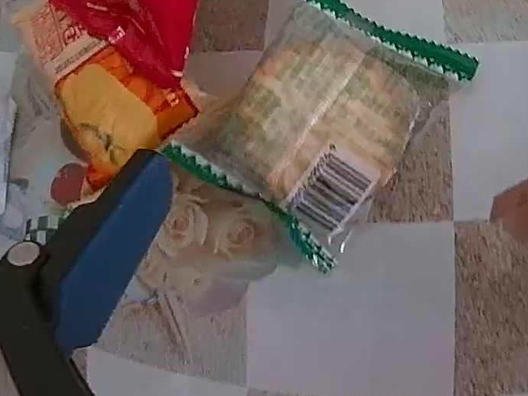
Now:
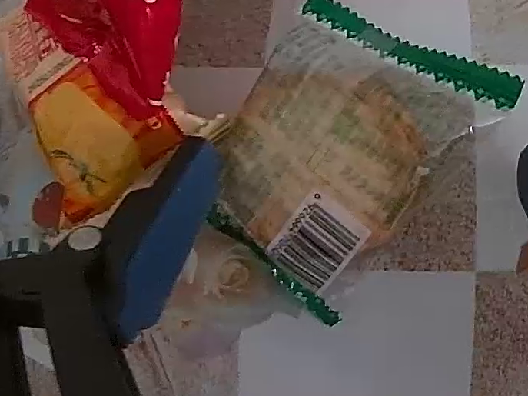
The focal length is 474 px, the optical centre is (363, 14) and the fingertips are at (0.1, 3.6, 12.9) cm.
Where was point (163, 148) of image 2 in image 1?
[179, 122]
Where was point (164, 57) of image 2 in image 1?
[184, 36]
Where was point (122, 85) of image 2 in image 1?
[149, 62]
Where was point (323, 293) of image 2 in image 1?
[331, 239]
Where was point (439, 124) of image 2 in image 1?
[418, 95]
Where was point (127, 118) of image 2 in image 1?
[148, 95]
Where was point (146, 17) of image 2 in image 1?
[170, 0]
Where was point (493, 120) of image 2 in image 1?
[460, 90]
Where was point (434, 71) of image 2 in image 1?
[410, 50]
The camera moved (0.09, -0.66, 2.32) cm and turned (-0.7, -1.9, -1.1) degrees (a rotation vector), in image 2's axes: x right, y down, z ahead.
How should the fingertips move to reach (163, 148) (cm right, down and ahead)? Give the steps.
In image 1: (179, 122)
Lens distortion: too large to triangulate
Depth by eye ≈ 11.8 cm
Right of the camera ≈ -5.5 cm
Down from the camera ≈ 3.7 cm
Offset = (right, down, depth) − fingertips = (-5.5, 3.7, 11.8) − (0.1, 3.6, 12.9) = (-5.6, 0.1, -1.1) cm
Is that point where the fingertips would close? no
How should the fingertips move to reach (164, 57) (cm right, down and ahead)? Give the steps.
In image 1: (184, 36)
Lens distortion: large, but it has little effect on this depth
Without the rotation = (184, 36) rotated by (0.7, 1.9, 1.1) degrees = (201, 27)
Disparity in x = 201 − 164 = 37 px
Pixels from centre = 201 − 363 = -162 px
Depth = (focal length × move right − pixels from centre × move ahead) ÷ disparity = (474 × 0.09 − (-162) × 2.32) ÷ 37 = (42.66 − (-375.84)) ÷ 37 = 418.5 ÷ 37 = 11.3 cm
Right of the camera ≈ -5.1 cm
Down from the camera ≈ 1.1 cm
Offset = (right, down, depth) − fingertips = (-5.1, 1.1, 11.3) − (0.1, 3.6, 12.9) = (-5.2, -2.5, -1.6) cm
Is that point where the fingertips would close? no
